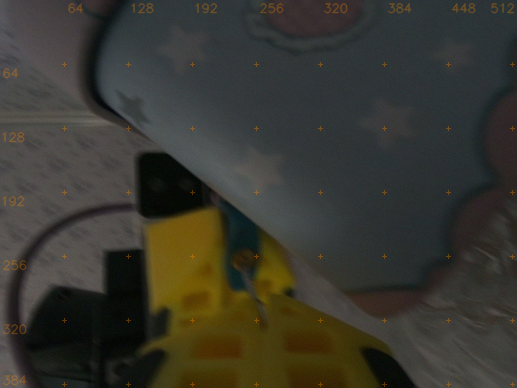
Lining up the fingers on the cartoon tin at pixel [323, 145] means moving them 1 cm right and 6 cm up.
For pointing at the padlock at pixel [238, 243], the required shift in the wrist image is up.
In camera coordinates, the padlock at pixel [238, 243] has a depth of 10 cm.
